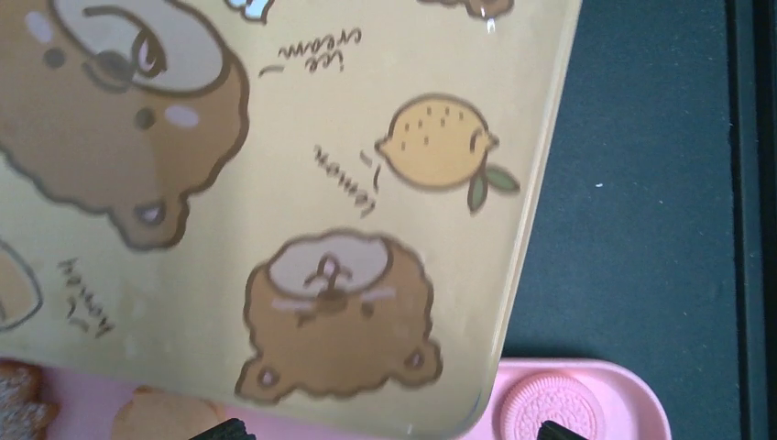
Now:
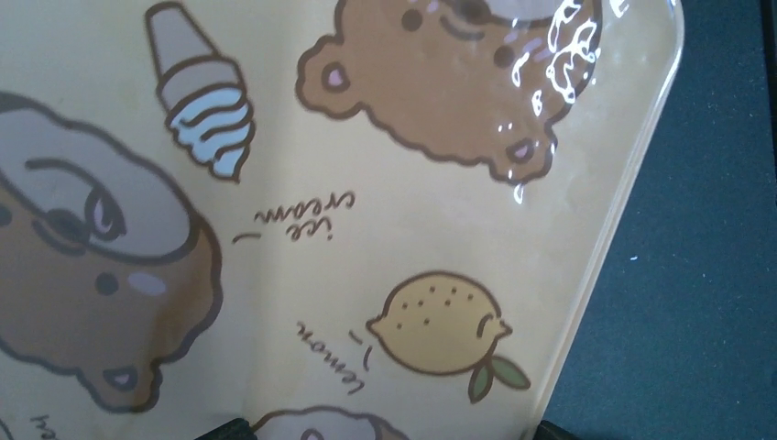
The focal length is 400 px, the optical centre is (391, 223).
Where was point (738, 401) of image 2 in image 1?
[686, 312]
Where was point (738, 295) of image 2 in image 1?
[690, 220]
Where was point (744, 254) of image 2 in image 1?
[698, 183]
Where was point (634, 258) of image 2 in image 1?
[600, 184]
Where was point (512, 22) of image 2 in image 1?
out of view
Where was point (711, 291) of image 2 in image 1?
[667, 215]
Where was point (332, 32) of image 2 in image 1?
out of view
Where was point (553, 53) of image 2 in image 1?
out of view
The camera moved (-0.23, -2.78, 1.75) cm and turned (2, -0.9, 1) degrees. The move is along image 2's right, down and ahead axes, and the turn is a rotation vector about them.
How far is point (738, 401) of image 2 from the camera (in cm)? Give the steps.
Same point in image 1: (686, 312)
Lens distortion: small
Without the rotation = (686, 312) rotated by (-2, 0.9, -1) degrees = (700, 323)
Shift in y = 323 - 401 = -78 px
Pixels from centre = 323 - 223 = 100 px
Depth = (focal length * move down - pixels from centre * move ahead) / shift = (400 * (-2.78) - 100 * 1.75) / (-78) = (-1112 - 175) / (-78) = -1287 / (-78) = 16.5 cm
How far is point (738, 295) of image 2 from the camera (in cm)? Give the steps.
Same point in image 1: (690, 220)
Lens distortion: small
Without the rotation = (690, 220) rotated by (-2, 0.9, -1) degrees = (700, 229)
Shift in y = 229 - 295 = -66 px
Pixels from centre = 229 - 223 = 6 px
Depth = (focal length * move down - pixels from centre * move ahead) / shift = (400 * (-2.78) - 6 * 1.75) / (-66) = (-1112 - 10.5) / (-66) = -1122.5 / (-66) = 17.0 cm
